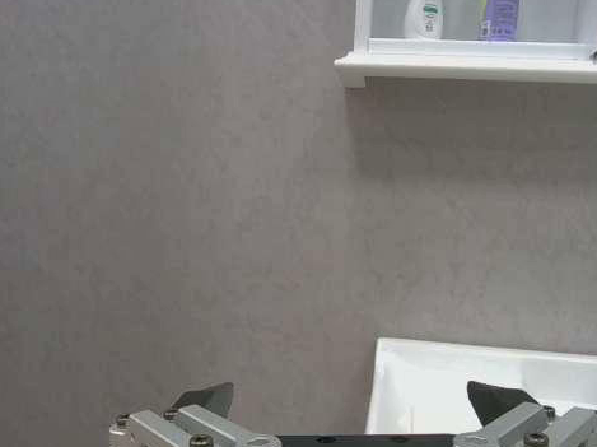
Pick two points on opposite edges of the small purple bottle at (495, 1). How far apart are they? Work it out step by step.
Actual size ≈ 4.2 cm
Edges: (483, 0), (518, 4)
Size in pixels = sqrt((518 - 483)^2 + (4 - 0)^2) = 35 px
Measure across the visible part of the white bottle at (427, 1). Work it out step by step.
Actual size ≈ 3.9 cm
Edges: (411, 1), (442, 2)
Size in pixels = sqrt((442 - 411)^2 + (2 - 1)^2) = 31 px
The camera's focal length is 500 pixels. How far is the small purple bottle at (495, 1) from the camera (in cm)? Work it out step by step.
Depth = focal length * actual size / size in pixels = 500 * 4.2 / 35 = 60.0 cm
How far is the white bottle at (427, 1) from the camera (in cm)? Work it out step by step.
Depth = focal length * actual size / size in pixels = 500 * 3.9 / 31 = 62.9 cm
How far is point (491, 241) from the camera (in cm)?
71.9
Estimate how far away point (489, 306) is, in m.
0.739
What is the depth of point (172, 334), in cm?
81.7
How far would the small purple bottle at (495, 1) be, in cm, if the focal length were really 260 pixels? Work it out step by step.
Depth = focal length * actual size / size in pixels = 260 * 4.2 / 35 = 31.2 cm
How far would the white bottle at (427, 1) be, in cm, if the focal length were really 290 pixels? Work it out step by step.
Depth = focal length * actual size / size in pixels = 290 * 3.9 / 31 = 36.5 cm
